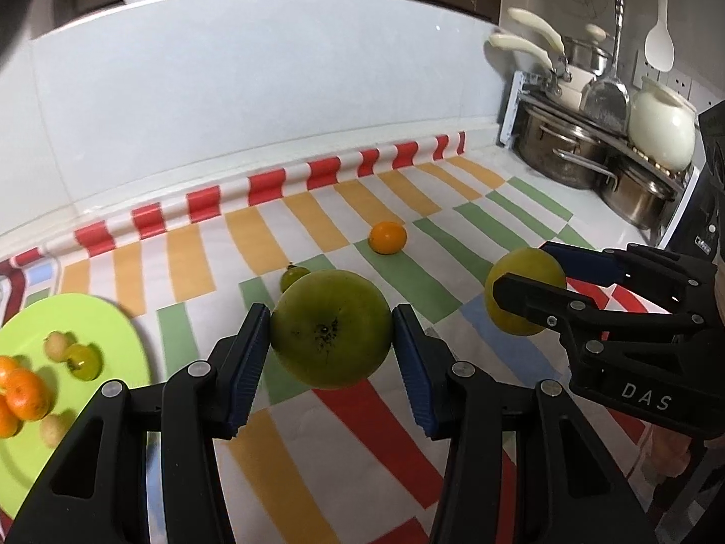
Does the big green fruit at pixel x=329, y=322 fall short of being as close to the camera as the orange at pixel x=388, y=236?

no

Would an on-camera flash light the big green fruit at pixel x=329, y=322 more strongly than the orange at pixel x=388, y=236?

yes

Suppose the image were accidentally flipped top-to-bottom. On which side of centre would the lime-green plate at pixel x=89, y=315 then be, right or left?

left

